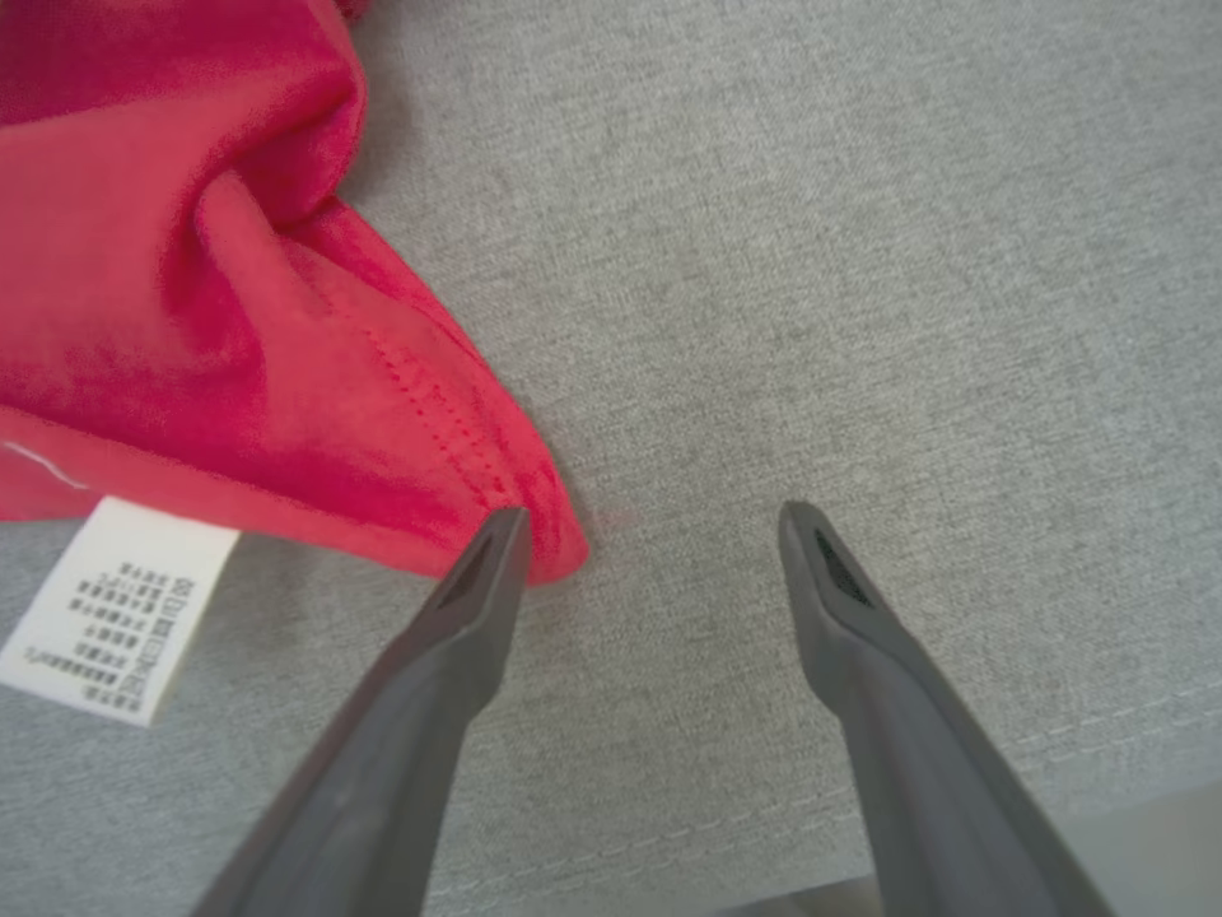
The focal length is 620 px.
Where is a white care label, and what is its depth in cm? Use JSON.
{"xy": [94, 647], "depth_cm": 9.1}
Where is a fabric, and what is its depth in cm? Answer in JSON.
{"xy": [157, 339], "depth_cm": 11.0}
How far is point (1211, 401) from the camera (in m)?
0.11
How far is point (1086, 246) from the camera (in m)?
0.12
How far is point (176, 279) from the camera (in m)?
0.11
